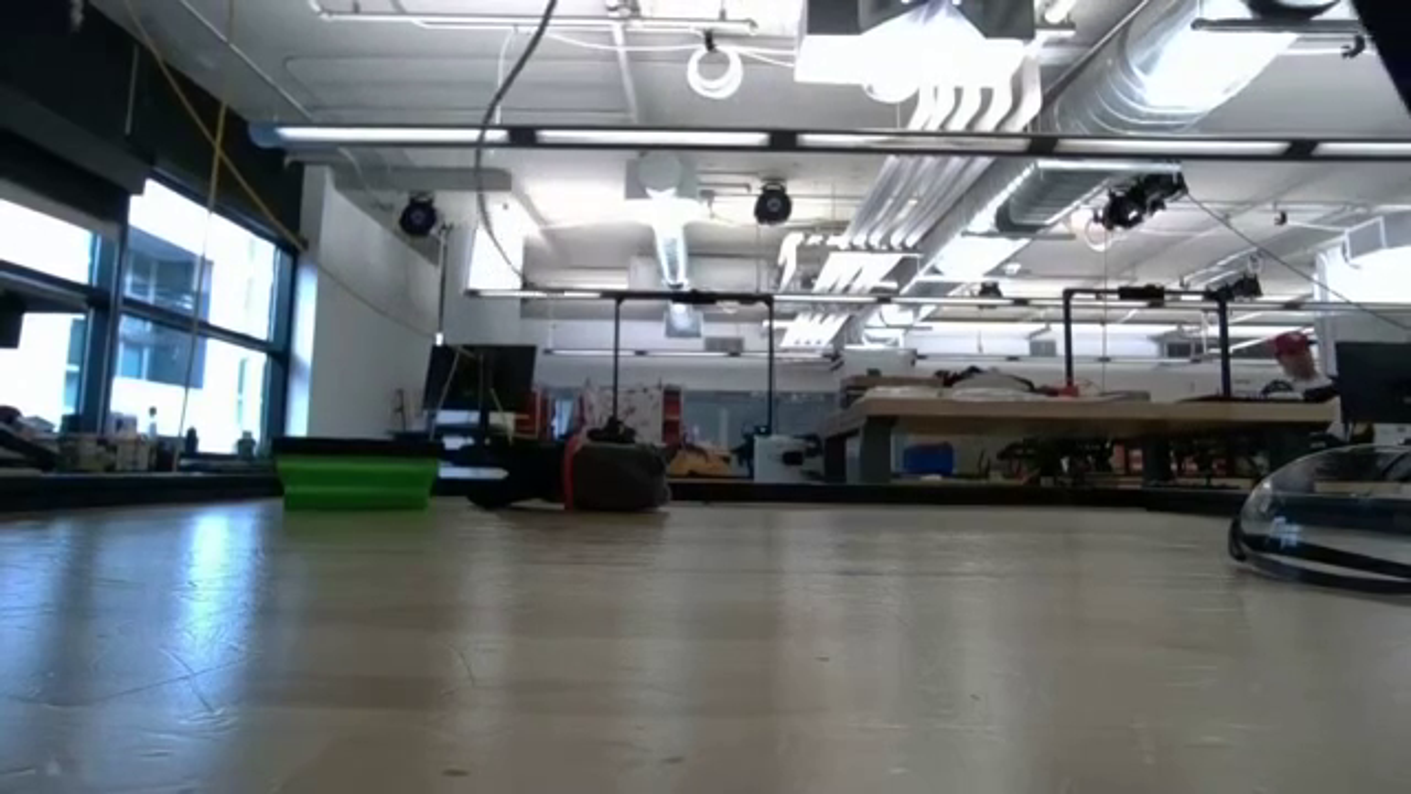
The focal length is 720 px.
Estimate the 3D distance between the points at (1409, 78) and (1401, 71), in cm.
0.6
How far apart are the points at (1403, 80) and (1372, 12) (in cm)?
4.0
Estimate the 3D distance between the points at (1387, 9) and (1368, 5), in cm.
1.0
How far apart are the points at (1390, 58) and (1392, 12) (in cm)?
2.4
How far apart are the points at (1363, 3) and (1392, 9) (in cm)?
1.5
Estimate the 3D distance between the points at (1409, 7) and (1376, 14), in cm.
1.5
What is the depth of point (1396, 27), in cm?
38.0
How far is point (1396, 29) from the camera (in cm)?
38.1
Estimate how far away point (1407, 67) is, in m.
0.38
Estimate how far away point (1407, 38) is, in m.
0.38
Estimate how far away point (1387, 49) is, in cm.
38.8
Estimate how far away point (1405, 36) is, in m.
0.38
